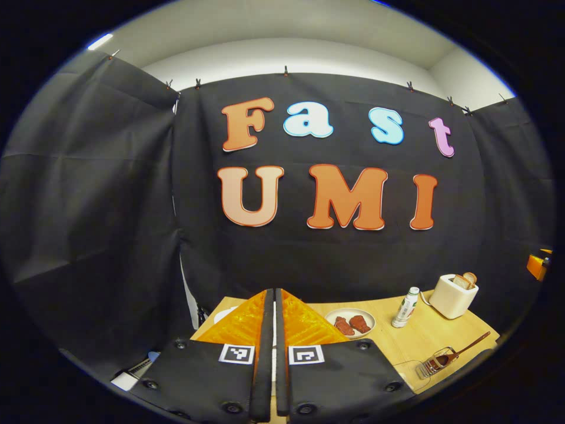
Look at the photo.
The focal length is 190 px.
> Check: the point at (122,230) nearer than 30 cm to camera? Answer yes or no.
no
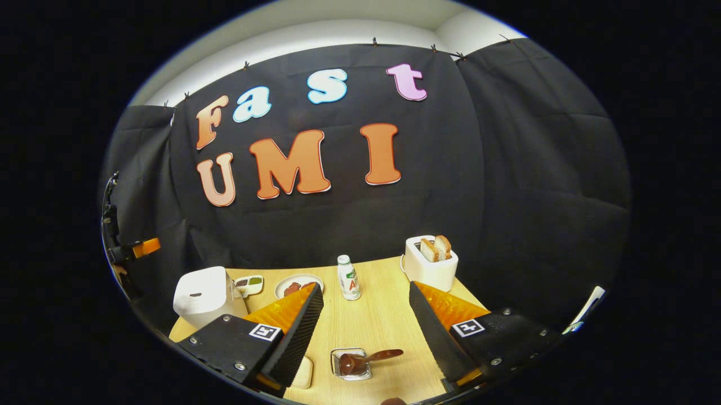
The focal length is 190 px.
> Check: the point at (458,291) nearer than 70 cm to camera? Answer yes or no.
yes
